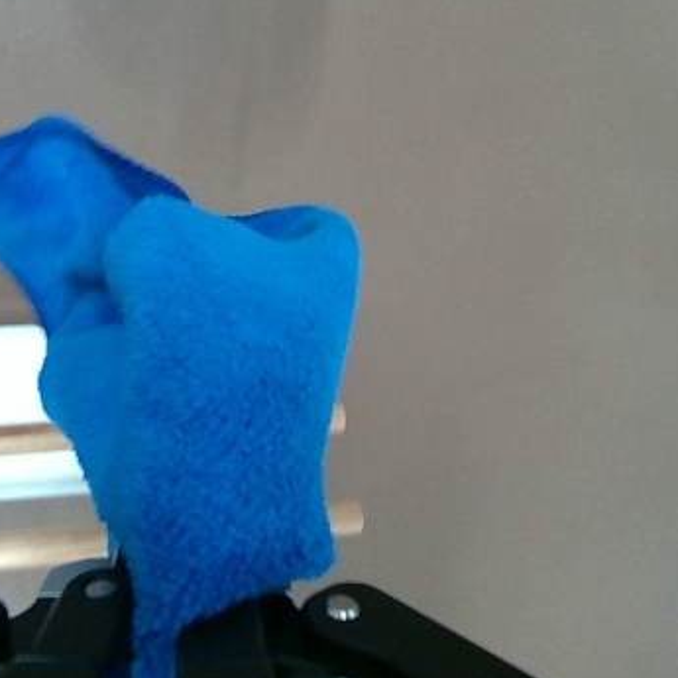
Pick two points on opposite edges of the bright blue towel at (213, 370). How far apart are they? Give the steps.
Real size: about 5.6 cm
Opposite edges: (60, 424), (351, 322)
Apparent size = sqrt((351 - 60)^2 + (424 - 322)^2) = 308 px
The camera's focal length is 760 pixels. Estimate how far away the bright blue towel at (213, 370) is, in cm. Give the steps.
Depth = focal length * real size / apparent size = 760 * 5.6 / 308 = 13.8 cm
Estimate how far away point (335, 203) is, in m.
0.475
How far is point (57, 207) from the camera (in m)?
0.153
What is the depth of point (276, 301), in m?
0.131
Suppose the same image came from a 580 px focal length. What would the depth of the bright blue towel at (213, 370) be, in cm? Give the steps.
Depth = focal length * real size / apparent size = 580 * 5.6 / 308 = 10.5 cm
